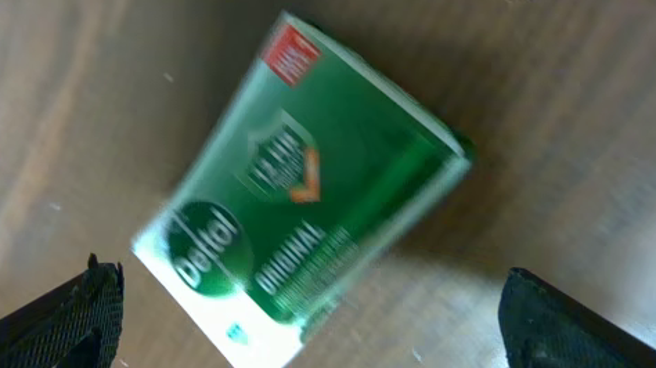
Move the jaws to point at the green soap carton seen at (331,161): how far each way, in mm?
right by 5 mm, up by 24 mm
Compute the distance along the gripper's forward axis from the finger tips to the green soap carton. Answer in mm.
19 mm
